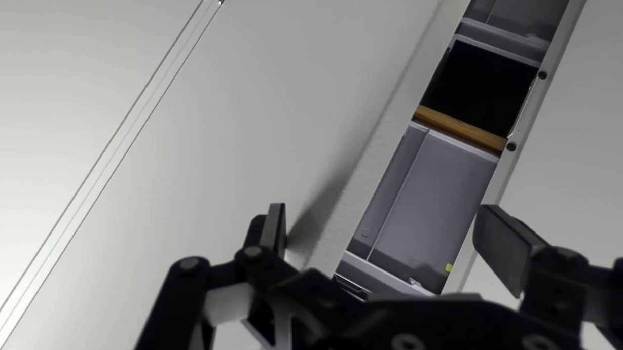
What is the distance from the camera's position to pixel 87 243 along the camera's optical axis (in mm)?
628

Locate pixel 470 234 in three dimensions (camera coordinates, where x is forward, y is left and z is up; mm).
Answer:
(579, -264, -100)

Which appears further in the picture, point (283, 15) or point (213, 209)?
point (283, 15)

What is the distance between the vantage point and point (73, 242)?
2.075 ft

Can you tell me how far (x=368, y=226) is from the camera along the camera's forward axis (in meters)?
0.622

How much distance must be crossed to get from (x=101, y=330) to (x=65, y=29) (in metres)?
0.627

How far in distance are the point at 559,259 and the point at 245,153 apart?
0.566 metres

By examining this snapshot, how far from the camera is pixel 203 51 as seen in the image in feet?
2.286

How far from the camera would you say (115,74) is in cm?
70.9

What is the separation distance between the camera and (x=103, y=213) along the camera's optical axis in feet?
2.096

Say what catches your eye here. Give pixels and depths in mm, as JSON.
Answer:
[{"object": "grey crates", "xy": [438, 194], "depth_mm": 617}]

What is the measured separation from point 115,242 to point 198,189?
0.575ft

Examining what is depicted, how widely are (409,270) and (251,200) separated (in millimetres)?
298

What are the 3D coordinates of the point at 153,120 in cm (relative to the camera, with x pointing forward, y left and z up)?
(67.3, 30.7, 10.6)

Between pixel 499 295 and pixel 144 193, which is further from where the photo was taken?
pixel 144 193

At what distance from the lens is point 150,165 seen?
65.1 cm

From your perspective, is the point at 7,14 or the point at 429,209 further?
the point at 7,14

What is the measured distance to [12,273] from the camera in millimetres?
631
